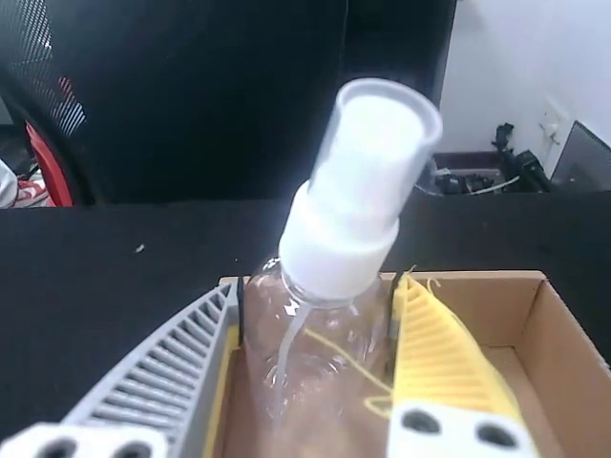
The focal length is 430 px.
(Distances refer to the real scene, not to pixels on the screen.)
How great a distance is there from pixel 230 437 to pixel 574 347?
6.29 inches

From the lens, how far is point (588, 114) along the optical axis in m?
1.19

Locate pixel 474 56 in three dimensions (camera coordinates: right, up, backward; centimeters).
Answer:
(59.8, 55.1, -143.6)

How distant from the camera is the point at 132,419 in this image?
0.08 meters

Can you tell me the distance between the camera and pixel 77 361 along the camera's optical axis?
0.833ft

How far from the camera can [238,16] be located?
1.339ft

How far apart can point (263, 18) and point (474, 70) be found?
4.163 feet

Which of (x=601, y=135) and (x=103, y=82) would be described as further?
(x=601, y=135)

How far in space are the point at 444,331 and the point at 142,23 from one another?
414 millimetres

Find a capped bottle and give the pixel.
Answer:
[307,359]

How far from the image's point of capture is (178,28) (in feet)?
1.36

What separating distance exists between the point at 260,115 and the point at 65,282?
10.87 inches

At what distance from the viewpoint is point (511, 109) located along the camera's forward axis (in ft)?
4.90

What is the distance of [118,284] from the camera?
12.06 inches

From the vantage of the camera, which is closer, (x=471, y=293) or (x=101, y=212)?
(x=471, y=293)

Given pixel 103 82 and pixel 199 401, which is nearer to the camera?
pixel 199 401

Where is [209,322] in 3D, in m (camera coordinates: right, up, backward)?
(-0.021, -0.025, -0.109)

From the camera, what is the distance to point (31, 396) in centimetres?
23.6
